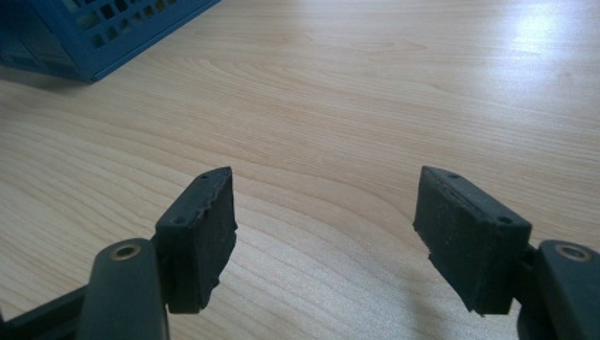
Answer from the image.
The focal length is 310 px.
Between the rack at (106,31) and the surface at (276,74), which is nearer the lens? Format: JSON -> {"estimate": "surface at (276,74)"}
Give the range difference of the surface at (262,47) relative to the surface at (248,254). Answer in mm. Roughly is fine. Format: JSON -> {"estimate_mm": 152}
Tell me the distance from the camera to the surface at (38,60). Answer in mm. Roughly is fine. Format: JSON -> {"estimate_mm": 329}
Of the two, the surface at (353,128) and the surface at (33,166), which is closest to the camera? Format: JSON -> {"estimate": "surface at (353,128)"}
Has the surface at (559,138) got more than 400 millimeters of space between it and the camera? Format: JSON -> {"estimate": false}
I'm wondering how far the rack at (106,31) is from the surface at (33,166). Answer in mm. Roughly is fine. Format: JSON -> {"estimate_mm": 163}
